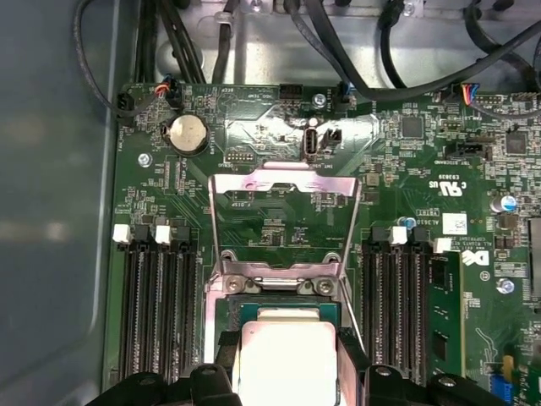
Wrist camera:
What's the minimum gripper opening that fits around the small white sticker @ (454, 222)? Looks like 0.013 m.
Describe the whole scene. A green circuit board full of electronic components sits in a metal enclosure, with dark memory-style slots on both sides of a central metal bracket. Black cables run across the top, and a plain grey surface fills the left side. Black gripper parts reach in from the bottom edge around a bright, pale square surface.
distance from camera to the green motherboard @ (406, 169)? Maybe 0.183 m.
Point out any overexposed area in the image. The pale, square-shaped surface at the bottom centre is so bright that it looks washed out.
